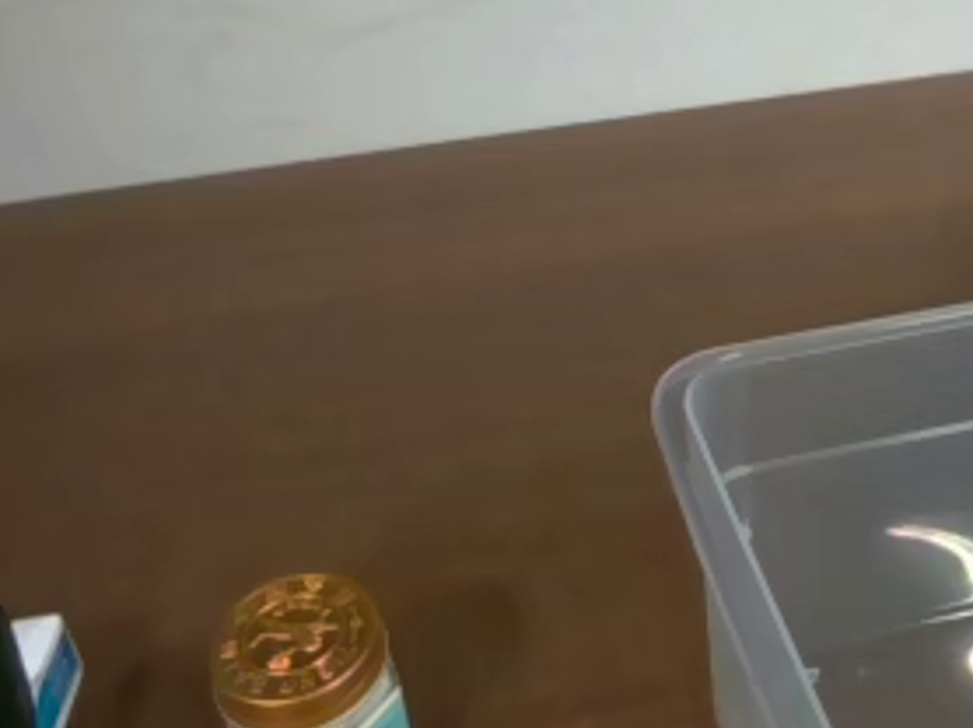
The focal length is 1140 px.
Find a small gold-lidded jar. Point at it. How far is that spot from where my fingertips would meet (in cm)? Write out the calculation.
Where the fingertips would meet: at (577, 657), depth ≈ 9.5 cm
Small gold-lidded jar: at (309, 694), depth ≈ 24.9 cm
Ahead = object depth - fingertip depth = 24.9 - 9.5 = 15.4 cm
Right of the fingertips ≈ -6.0 cm
Down from the fingertips ≈ 6.3 cm
Straight-line distance = √(ahead² + right² + down²) = √(15.4² + (-6.0)² + 6.3²) = 17.7 cm
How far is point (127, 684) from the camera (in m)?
0.31
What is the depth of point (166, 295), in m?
0.50
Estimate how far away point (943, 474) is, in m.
0.28
